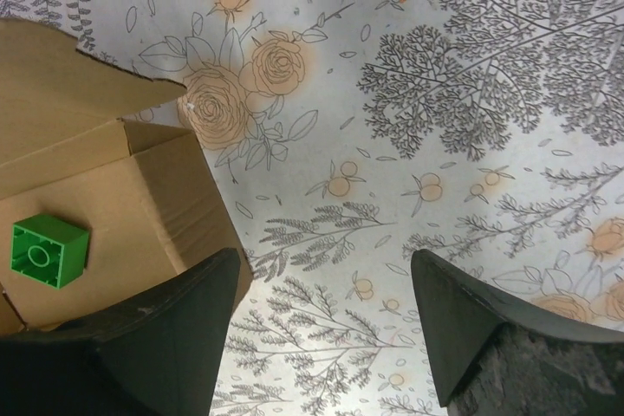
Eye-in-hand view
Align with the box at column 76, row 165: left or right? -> To reach the box, the hand has to go left.
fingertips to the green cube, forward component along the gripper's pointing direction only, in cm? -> Ignoring sideways offset, the green cube is ahead of the fingertips along the approach axis by 4.3 cm.
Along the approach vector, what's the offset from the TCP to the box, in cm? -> For the fingertips to be even with the box, the arm must advance 6.6 cm.
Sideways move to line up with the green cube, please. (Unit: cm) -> The arm's lateral step to align the jaws with the green cube is 16.1 cm left.
